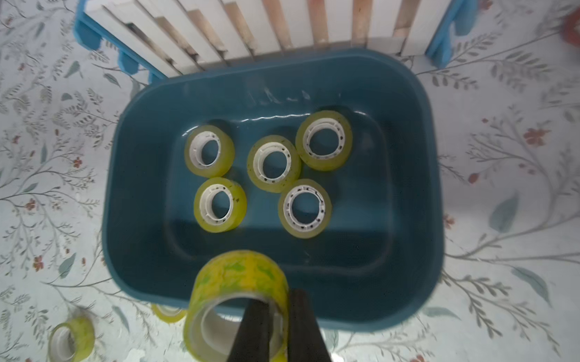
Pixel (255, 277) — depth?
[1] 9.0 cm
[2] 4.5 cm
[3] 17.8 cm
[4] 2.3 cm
1
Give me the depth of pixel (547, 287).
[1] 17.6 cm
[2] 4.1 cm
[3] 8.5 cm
1
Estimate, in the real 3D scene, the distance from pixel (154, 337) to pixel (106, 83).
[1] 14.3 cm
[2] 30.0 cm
2
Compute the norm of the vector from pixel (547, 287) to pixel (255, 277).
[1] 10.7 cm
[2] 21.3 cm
2
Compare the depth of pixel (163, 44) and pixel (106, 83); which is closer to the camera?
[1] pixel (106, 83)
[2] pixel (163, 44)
2
